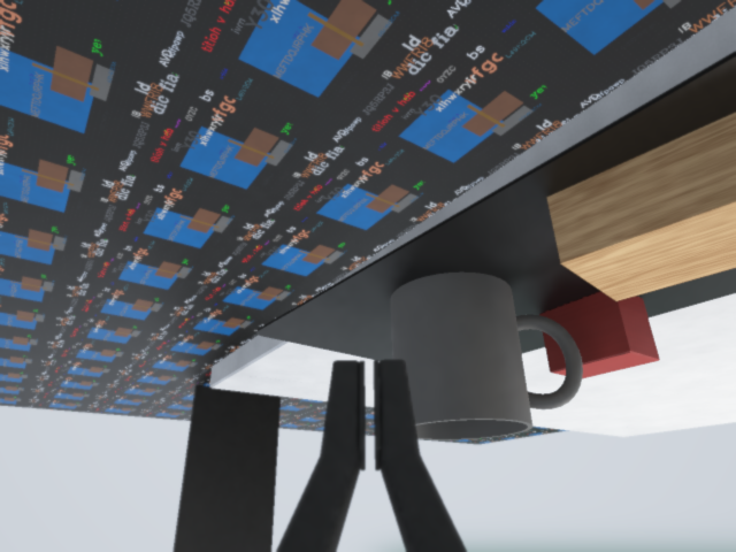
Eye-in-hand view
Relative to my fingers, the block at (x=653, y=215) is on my right.
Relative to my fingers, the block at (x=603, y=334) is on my right.
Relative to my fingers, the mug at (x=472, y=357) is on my right.
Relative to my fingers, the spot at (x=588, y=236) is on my right.
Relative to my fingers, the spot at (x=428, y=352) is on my right.
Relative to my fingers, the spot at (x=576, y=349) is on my right.
